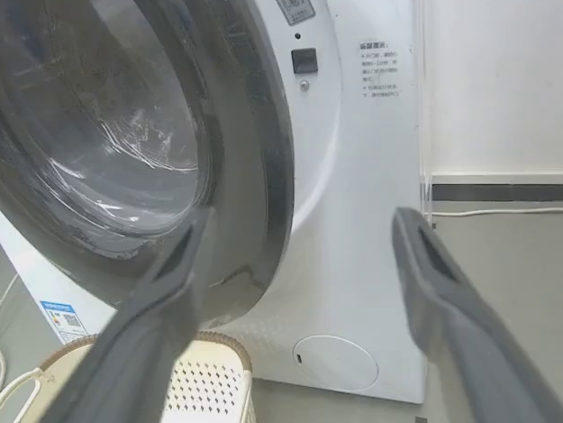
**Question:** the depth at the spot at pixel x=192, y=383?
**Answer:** 25.0 in

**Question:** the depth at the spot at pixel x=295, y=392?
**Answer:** 26.5 in

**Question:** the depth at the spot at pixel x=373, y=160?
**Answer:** 16.0 in

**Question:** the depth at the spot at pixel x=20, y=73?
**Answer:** 19.8 in

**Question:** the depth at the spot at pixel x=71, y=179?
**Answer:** 21.9 in

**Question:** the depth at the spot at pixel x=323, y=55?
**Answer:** 15.2 in

